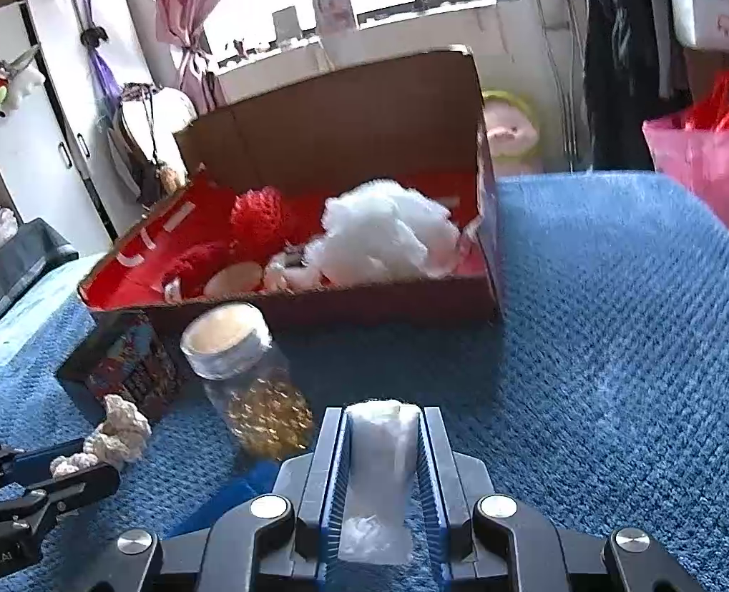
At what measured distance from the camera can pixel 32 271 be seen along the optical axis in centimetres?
126.7

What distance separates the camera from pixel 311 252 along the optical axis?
300 mm

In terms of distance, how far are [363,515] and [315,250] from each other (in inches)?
8.44

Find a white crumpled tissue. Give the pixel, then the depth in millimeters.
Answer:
(379, 462), 109 millimeters

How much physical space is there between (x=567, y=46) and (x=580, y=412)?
177.7 centimetres

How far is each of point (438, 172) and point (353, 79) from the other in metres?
0.140

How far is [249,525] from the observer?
69 millimetres

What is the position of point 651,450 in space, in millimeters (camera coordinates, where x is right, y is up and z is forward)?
(130, -70, 161)

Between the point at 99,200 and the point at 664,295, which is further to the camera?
the point at 99,200

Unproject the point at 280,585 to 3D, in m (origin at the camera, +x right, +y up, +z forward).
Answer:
(-0.015, -0.048, 0.061)

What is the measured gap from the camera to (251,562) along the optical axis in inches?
2.36

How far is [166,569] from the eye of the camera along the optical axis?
2.36 inches

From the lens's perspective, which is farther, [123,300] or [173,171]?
[173,171]

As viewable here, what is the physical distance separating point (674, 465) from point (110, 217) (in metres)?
2.137

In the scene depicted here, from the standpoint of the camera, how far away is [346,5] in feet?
5.488

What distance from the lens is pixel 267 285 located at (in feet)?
1.141

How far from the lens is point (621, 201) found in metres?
0.341

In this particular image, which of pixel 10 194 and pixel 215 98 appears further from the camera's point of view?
pixel 215 98
